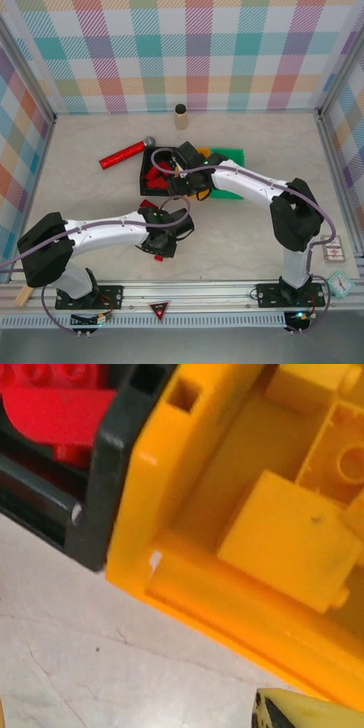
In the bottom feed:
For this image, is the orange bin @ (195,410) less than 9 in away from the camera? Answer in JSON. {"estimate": true}
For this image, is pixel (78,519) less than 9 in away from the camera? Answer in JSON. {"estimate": true}
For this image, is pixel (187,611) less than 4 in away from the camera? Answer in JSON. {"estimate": false}
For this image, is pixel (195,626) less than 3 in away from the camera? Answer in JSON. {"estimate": false}
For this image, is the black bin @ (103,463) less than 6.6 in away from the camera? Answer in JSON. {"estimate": true}
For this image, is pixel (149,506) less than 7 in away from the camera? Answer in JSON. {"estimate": true}
